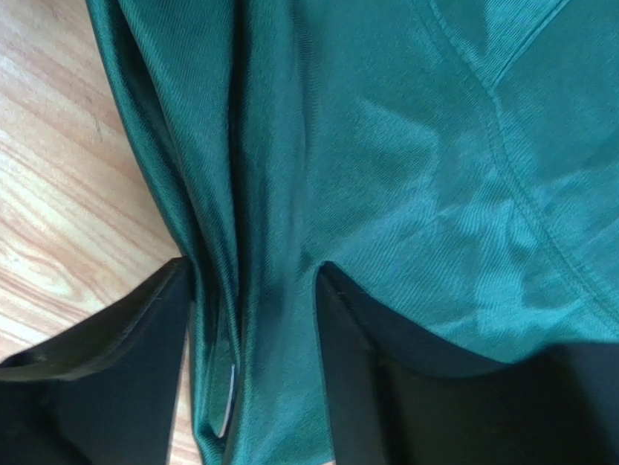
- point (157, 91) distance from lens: 124 millimetres
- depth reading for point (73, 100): 124 millimetres
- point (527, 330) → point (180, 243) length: 166 millimetres
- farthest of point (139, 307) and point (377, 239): point (377, 239)
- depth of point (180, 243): 148 millimetres
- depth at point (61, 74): 121 millimetres
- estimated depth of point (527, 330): 230 millimetres
